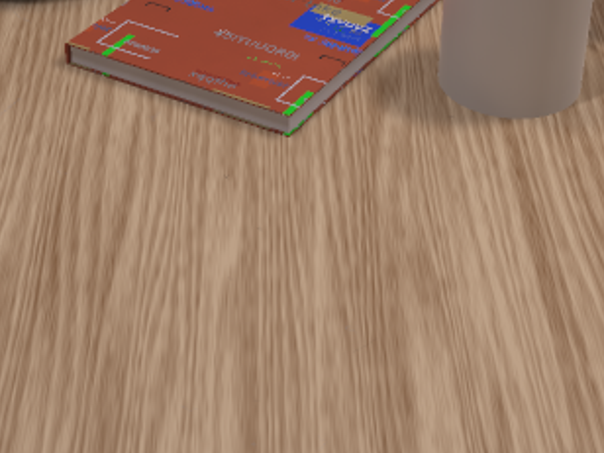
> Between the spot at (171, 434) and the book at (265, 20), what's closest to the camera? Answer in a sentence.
Looking at the spot at (171, 434) and the book at (265, 20), what sits nearer the lens is the spot at (171, 434).
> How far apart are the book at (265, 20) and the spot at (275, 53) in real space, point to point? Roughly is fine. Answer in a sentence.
Measured point to point, the book at (265, 20) and the spot at (275, 53) are 0.04 metres apart.
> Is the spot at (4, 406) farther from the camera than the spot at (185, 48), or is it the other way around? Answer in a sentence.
Given the spot at (4, 406) and the spot at (185, 48), the farther one from the lens is the spot at (185, 48).
